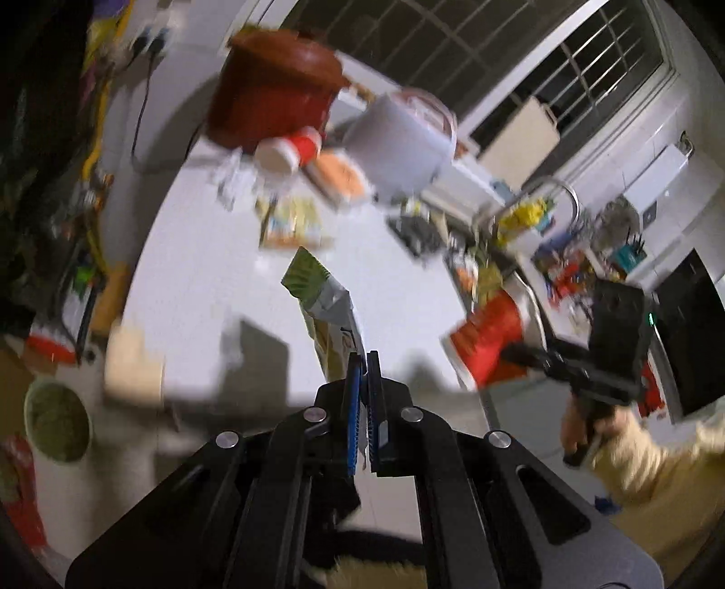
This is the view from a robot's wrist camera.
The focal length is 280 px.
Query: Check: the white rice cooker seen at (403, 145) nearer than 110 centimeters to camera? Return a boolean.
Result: true
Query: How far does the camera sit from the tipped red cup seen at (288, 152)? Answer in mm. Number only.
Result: 333
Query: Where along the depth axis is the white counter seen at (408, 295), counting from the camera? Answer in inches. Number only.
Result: 16.8
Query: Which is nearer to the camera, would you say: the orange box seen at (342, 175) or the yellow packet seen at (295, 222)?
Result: yellow packet
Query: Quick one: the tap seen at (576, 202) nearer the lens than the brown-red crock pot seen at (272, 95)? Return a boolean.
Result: false
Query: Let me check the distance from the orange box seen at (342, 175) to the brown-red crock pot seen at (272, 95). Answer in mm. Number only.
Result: 181
